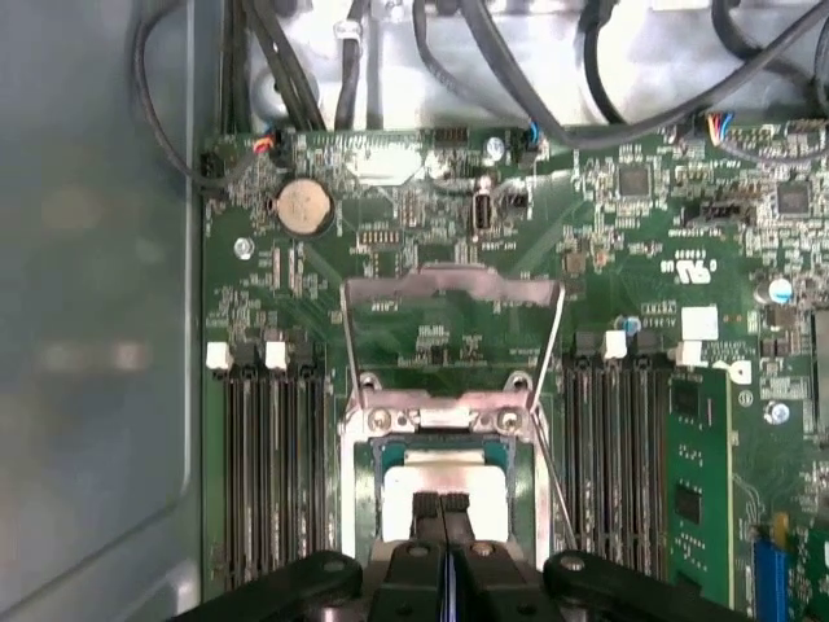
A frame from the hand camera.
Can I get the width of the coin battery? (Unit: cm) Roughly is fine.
2
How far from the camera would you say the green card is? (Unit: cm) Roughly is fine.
16
